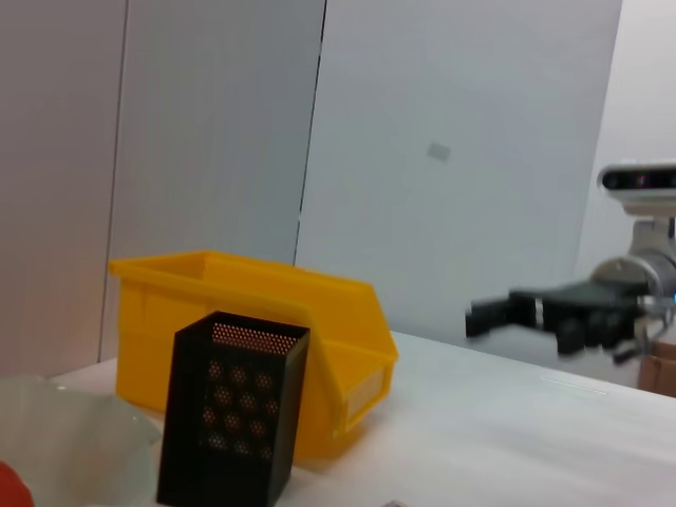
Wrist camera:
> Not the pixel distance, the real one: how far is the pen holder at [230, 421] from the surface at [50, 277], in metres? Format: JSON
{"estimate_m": 0.267}
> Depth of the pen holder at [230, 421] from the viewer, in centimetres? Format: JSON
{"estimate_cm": 39.1}
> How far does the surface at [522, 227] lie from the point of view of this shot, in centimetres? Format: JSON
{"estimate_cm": 89.0}
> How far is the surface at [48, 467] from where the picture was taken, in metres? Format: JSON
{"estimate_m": 0.404}
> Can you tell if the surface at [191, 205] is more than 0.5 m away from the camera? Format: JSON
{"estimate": true}
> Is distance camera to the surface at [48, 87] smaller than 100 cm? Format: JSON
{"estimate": true}
